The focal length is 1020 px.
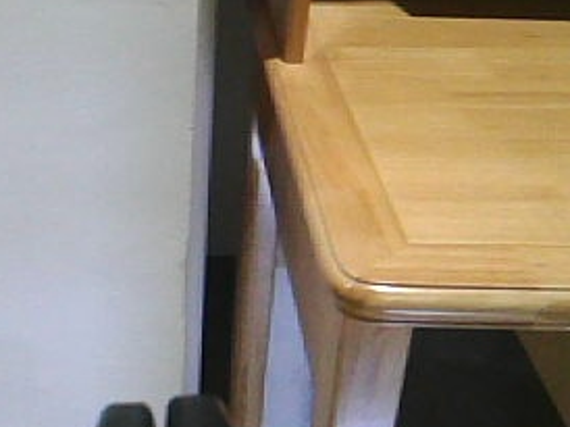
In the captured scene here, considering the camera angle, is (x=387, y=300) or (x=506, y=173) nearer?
(x=387, y=300)

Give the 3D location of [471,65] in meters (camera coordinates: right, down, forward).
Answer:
(0.135, -0.108, 0.782)

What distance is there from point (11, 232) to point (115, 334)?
0.13 metres

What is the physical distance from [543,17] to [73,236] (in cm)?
42.7

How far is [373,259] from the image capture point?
0.54 meters

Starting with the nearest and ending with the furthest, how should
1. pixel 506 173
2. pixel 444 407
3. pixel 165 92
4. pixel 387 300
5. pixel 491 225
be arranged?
1. pixel 387 300
2. pixel 491 225
3. pixel 506 173
4. pixel 165 92
5. pixel 444 407

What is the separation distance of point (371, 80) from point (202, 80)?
0.402ft

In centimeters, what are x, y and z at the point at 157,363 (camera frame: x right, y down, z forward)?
(-11.0, 13.0, 88.3)

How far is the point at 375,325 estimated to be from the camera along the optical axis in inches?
21.29

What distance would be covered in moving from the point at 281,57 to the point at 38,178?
20.7cm

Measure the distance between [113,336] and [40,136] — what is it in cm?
19.6

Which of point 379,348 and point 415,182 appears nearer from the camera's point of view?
point 379,348

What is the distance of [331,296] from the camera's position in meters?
0.53

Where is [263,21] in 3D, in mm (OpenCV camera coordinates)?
(-17, -150, 809)

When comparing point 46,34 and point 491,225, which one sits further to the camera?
point 46,34

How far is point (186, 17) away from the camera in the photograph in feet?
2.39

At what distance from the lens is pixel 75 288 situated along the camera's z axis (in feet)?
2.74

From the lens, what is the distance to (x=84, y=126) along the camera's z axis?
76.1 cm

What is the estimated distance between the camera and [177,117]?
2.519 ft

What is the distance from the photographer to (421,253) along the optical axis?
21.54 inches

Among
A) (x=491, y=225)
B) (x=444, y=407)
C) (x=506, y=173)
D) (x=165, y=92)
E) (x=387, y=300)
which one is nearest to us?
(x=387, y=300)

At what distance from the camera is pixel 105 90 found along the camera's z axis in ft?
2.46

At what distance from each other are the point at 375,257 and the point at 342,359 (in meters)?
0.06
